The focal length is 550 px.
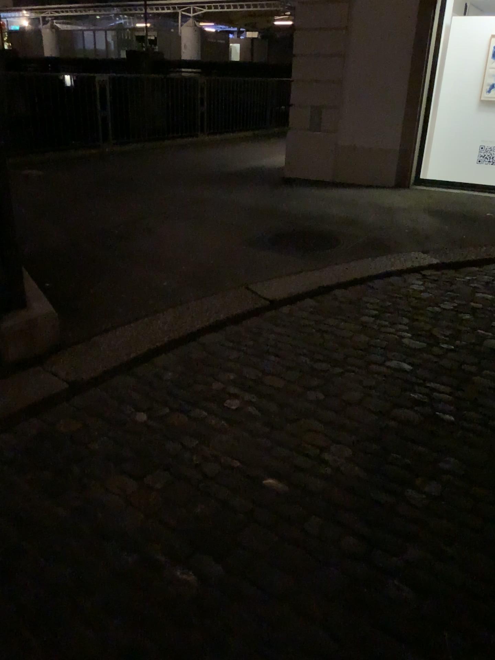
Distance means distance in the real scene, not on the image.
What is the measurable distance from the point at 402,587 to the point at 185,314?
2080 millimetres

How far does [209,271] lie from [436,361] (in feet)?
5.80

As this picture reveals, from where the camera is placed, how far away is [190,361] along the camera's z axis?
2.84 meters

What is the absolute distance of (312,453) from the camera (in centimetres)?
211

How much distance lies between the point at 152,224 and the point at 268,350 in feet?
7.67

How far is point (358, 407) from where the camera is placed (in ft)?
7.87

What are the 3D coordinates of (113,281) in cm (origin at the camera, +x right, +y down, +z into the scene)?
(-88, -28, 363)

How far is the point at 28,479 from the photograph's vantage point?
1989mm

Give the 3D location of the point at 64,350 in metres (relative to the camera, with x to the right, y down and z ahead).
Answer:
(-0.94, 0.14, 2.81)

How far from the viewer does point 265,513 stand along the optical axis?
1.82 m

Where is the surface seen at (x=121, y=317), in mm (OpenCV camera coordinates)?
(-729, -33, 3184)

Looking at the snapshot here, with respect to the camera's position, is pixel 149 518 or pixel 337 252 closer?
pixel 149 518

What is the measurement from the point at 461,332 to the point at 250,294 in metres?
1.31

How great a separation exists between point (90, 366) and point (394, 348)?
1.58 meters

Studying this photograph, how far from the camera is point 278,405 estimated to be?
2.44m

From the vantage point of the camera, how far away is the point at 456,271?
4051 mm

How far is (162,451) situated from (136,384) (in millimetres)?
554

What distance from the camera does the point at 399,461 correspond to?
2053 millimetres

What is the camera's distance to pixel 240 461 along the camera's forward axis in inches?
82.0
